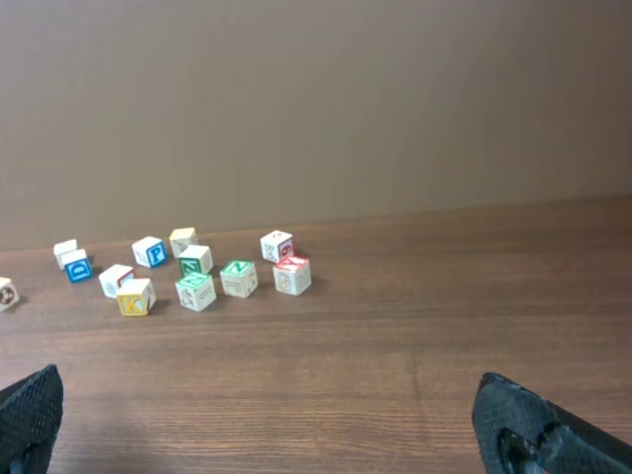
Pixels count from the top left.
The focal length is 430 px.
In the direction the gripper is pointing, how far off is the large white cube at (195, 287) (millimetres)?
321 millimeters

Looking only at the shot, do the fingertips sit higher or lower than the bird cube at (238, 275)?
lower

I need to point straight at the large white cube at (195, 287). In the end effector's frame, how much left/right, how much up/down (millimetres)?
left by 80 millimeters / down by 169 millimeters

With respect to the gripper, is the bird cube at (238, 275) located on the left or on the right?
left

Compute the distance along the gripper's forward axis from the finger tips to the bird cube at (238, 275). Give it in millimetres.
335 millimeters

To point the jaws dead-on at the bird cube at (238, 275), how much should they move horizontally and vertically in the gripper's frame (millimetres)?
left by 34 millimeters / down by 162 millimeters

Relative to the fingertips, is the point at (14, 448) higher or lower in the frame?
lower

